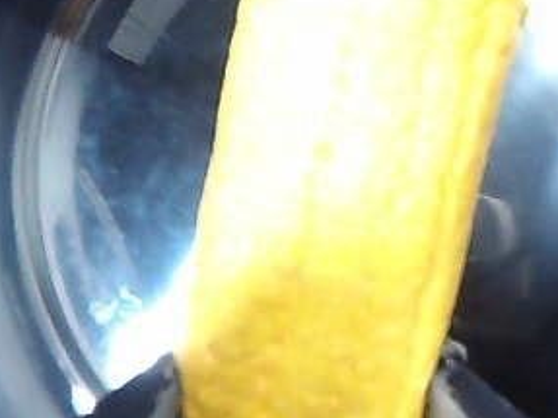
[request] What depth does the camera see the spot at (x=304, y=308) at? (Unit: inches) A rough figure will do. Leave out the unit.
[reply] 4
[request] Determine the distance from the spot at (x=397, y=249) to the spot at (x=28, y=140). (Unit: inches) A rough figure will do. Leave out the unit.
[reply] 4
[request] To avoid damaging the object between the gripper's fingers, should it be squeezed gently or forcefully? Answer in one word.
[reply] Gently
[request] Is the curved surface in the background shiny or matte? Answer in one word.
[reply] Shiny
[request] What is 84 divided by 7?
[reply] 84 divided by 7 is 12.
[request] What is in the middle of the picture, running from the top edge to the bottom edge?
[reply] a long yellow object
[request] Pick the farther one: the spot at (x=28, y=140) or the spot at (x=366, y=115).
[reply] spot at (x=28, y=140)
